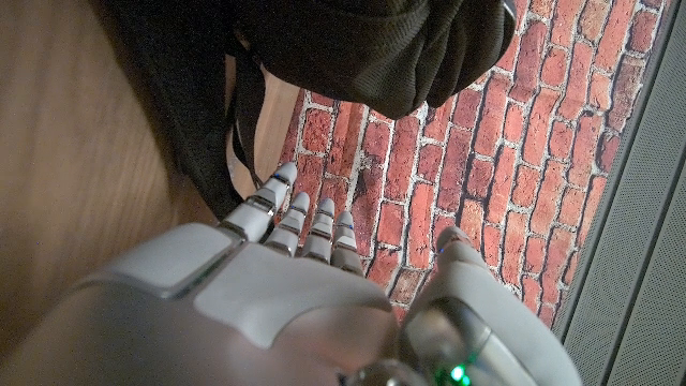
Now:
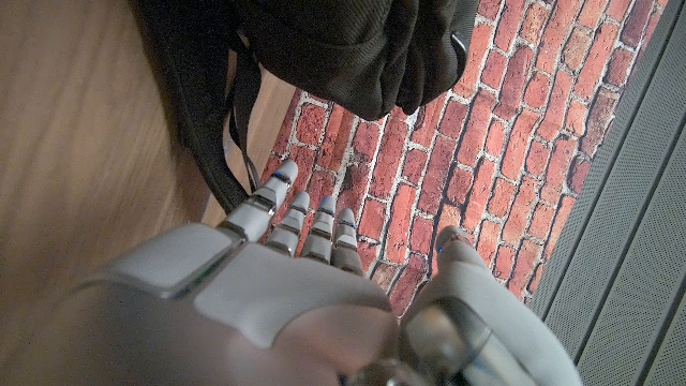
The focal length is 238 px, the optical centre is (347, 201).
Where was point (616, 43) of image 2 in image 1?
[637, 6]
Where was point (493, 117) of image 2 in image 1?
[509, 101]
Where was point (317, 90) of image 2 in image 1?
[338, 87]
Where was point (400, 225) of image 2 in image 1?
[420, 227]
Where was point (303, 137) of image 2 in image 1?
[310, 145]
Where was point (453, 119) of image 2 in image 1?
[467, 108]
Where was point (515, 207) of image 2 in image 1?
[541, 194]
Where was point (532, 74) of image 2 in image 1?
[547, 50]
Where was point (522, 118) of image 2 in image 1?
[541, 98]
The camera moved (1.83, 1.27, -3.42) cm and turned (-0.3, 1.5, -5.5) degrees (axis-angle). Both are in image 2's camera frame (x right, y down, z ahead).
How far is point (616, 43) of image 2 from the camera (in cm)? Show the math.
Same point in image 1: (637, 6)
Lens distortion: small, but non-square pixels can throw off triangulation
Estimated depth ≈ 64.0 cm
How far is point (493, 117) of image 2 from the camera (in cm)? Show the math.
Same point in image 1: (509, 101)
Lens distortion: small, but non-square pixels can throw off triangulation
Estimated depth ≈ 62.5 cm
